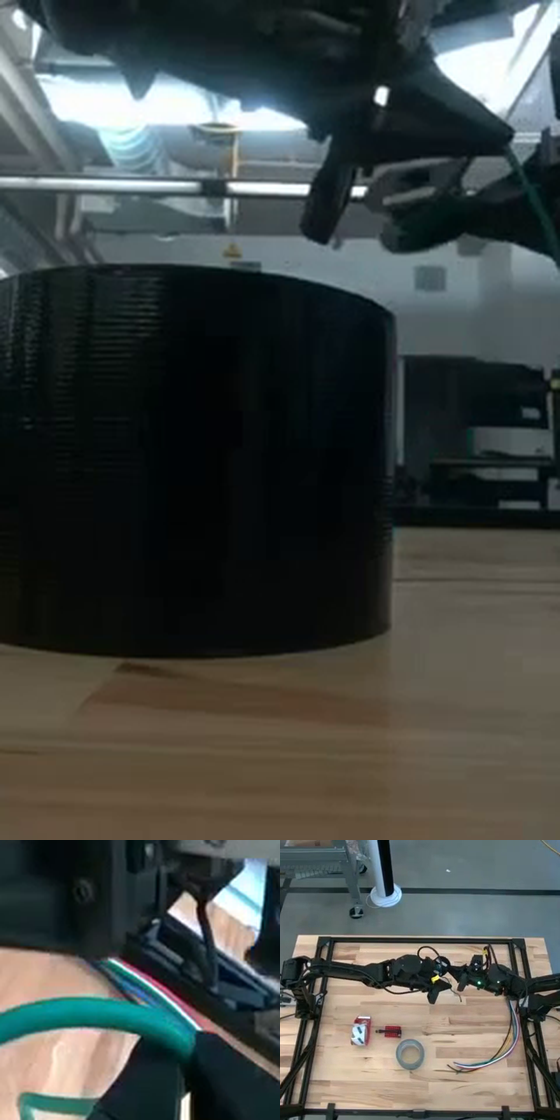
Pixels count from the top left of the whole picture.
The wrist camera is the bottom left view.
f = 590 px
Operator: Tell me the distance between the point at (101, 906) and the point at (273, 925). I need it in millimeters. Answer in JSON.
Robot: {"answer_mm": 38}
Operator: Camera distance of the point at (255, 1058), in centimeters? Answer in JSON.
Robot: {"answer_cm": 53.2}
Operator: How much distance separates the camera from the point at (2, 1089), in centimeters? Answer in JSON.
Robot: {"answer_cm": 35.7}
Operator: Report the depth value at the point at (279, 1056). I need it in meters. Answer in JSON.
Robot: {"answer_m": 0.538}
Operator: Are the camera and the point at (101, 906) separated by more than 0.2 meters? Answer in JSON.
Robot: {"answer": false}
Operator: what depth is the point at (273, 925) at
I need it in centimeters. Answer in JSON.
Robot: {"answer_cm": 13.0}
